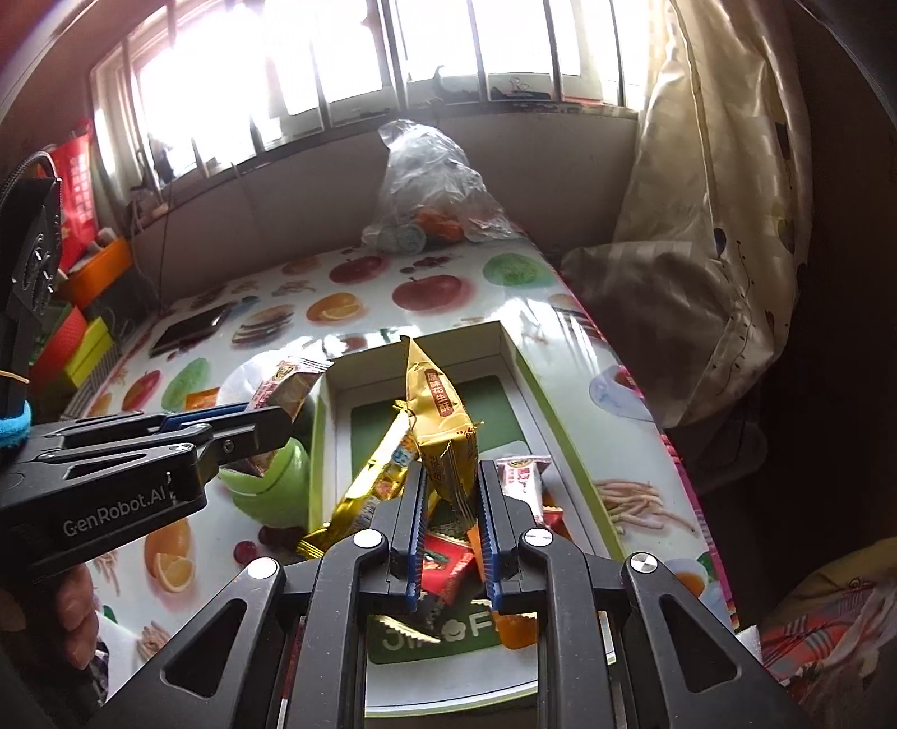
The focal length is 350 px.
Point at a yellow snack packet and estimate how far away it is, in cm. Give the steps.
Pixel: (443, 431)
Edges: (415, 442), (471, 421)
Span in the image = sqrt((471 - 415)^2 + (442 - 421)^2) = 60 px
Actual span: about 1.9 cm
Depth = focal length * actual span / span in the image = 350 * 1.9 / 60 = 11.1 cm
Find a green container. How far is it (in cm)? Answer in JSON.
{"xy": [275, 499], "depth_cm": 17.3}
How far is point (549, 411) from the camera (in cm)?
20.3
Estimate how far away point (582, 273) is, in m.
0.579
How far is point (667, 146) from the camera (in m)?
0.414
